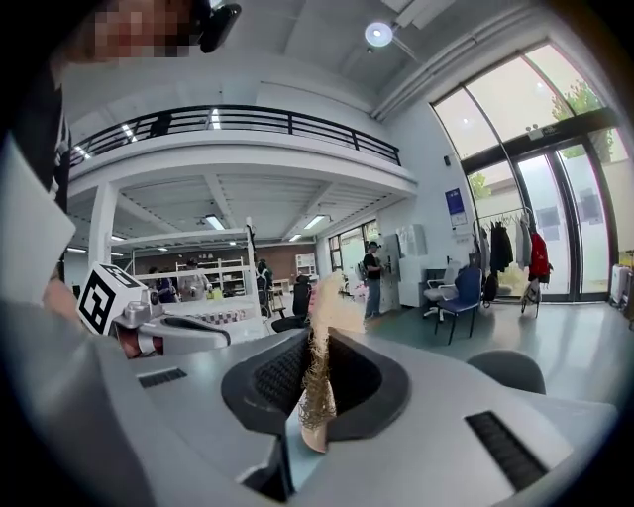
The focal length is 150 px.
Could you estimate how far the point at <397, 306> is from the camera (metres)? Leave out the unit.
3.108
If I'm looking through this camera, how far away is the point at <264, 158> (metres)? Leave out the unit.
1.598
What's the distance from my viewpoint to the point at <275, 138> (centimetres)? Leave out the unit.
157.1
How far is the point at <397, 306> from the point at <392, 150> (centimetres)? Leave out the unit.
390.8
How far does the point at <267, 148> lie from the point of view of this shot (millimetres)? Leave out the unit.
1611
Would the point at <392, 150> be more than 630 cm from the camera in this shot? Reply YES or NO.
NO
